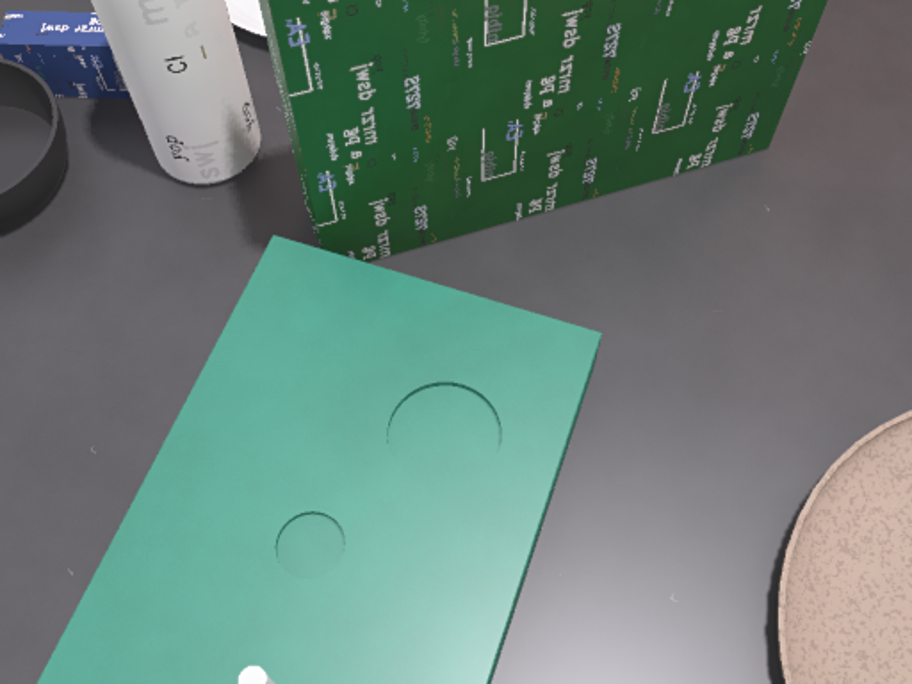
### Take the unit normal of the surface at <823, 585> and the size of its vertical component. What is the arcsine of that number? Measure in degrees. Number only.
76

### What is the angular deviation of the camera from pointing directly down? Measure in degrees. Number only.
28

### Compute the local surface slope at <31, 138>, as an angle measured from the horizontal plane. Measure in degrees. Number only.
0

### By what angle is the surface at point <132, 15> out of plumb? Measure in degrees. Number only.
0

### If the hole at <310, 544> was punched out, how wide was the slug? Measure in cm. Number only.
2.6

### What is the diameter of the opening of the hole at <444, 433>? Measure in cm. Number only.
4.6

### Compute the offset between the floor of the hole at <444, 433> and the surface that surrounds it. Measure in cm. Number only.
0.4

